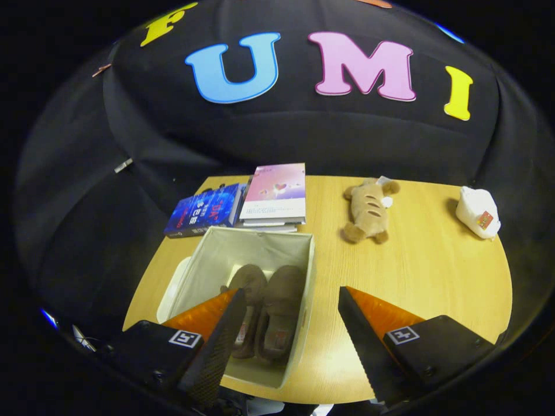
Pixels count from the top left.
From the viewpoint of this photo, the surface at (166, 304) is 37.6 cm away.
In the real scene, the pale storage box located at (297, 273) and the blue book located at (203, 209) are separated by 40.0 cm, point to point.
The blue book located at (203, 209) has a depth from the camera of 59.5 cm.
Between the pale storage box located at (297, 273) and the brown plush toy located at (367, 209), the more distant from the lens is the brown plush toy.
